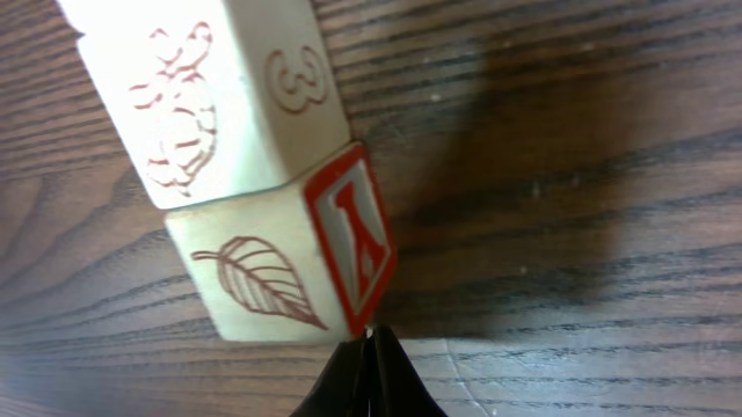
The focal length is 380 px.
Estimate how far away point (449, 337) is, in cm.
9.6
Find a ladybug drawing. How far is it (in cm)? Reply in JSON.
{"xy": [174, 94], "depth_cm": 5.8}
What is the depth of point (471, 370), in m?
0.097
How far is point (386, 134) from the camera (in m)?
0.080
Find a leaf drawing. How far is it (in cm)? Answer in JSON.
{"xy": [259, 276], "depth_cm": 6.9}
